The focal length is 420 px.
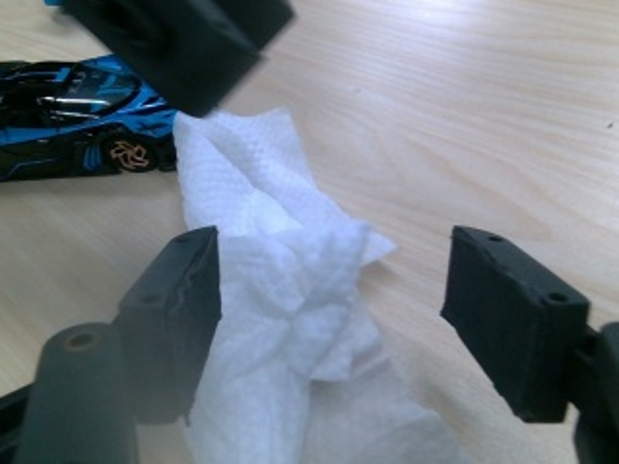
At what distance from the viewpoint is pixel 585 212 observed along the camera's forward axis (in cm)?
15.3

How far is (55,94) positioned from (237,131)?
0.09 m

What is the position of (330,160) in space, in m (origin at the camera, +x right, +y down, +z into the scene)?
(0.009, -0.031, 0.184)

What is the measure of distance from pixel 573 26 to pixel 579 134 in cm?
9.0

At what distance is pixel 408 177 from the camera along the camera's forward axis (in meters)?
0.17

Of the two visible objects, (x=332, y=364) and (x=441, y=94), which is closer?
(x=332, y=364)

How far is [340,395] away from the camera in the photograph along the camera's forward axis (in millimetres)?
123

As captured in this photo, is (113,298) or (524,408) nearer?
(524,408)

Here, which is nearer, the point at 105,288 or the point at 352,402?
the point at 352,402

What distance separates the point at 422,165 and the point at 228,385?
0.11m

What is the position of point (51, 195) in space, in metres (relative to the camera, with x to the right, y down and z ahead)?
(-0.118, -0.017, 0.189)

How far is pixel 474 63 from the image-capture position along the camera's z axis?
21.5 cm

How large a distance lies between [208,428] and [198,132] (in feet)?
0.34

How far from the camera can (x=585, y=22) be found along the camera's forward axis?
22.7 centimetres

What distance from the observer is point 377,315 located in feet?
0.45

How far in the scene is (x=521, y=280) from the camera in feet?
0.23

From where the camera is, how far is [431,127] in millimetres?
189
